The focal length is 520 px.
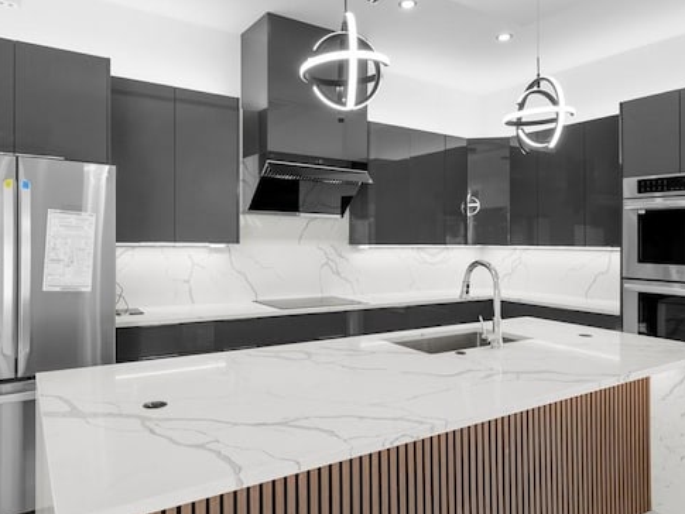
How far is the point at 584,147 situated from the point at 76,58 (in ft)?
11.7

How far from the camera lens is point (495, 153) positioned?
4673mm

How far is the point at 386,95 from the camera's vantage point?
466cm

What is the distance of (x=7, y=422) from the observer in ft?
7.89

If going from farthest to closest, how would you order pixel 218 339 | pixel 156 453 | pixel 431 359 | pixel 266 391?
1. pixel 218 339
2. pixel 431 359
3. pixel 266 391
4. pixel 156 453

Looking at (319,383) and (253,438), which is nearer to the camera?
(253,438)

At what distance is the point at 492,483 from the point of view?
1.88 meters

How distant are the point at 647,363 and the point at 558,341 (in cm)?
45

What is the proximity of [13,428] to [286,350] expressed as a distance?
1.44 meters

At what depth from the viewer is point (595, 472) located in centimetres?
224

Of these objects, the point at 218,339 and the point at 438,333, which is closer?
the point at 438,333

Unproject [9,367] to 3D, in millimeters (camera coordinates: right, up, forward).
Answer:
(-1564, -519, 2392)

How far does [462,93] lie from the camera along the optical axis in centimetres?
530

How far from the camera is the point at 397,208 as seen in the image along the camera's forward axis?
4299mm

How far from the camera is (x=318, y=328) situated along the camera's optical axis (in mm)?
3574

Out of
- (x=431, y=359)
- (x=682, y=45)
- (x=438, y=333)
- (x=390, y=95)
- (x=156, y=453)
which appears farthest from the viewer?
(x=390, y=95)

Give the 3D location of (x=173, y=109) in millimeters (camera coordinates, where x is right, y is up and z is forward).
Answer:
(-1082, 942, 3269)

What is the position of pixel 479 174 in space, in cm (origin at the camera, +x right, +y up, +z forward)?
(123, 75, 470)

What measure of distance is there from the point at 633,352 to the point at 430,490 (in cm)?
105

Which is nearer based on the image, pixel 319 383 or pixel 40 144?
pixel 319 383

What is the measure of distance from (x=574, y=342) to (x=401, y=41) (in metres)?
2.70

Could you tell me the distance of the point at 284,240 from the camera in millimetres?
4079

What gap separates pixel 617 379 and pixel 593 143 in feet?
9.12
